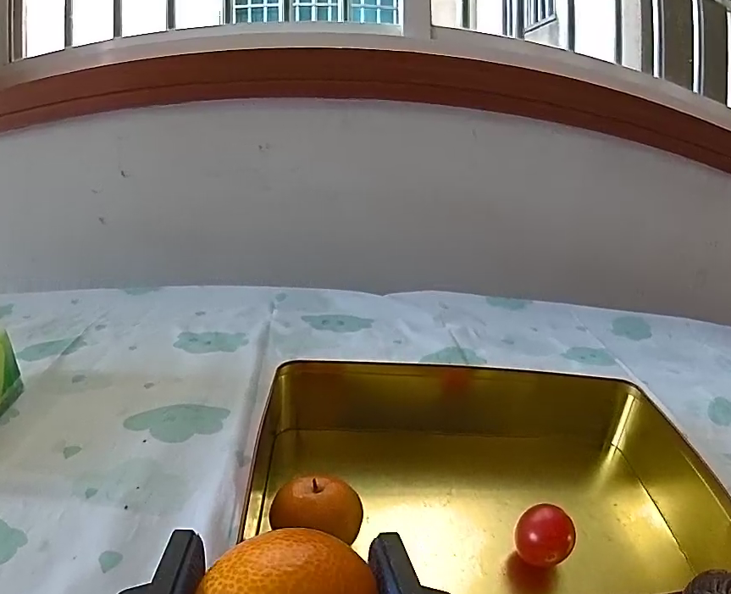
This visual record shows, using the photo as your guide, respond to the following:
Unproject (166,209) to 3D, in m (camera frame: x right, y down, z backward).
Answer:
(-0.261, -0.126, -0.663)

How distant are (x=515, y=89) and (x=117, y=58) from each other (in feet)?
1.886

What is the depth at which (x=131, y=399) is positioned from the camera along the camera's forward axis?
336 mm

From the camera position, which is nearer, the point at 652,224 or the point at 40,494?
the point at 40,494

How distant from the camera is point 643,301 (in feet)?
2.381

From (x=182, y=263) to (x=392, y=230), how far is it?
0.942 feet

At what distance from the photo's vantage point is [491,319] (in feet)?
1.736

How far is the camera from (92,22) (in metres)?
0.765

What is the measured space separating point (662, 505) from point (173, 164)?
649mm

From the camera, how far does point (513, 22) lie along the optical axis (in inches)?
31.83

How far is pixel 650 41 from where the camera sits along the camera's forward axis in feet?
2.675

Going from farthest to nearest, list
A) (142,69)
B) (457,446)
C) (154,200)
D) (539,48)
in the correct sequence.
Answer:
(539,48) → (154,200) → (142,69) → (457,446)

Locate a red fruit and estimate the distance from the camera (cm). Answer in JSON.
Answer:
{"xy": [545, 535], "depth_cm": 21.3}

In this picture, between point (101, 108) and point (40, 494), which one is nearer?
point (40, 494)

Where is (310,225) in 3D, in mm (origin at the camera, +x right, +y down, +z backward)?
(-70, -94, -680)

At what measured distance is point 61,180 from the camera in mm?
638

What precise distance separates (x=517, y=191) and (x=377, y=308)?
28.7 cm

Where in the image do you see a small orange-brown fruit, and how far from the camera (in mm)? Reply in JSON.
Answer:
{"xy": [314, 509], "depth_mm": 209}

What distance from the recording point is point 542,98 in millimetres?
629

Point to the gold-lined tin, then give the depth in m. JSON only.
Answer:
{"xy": [695, 488], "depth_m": 0.230}
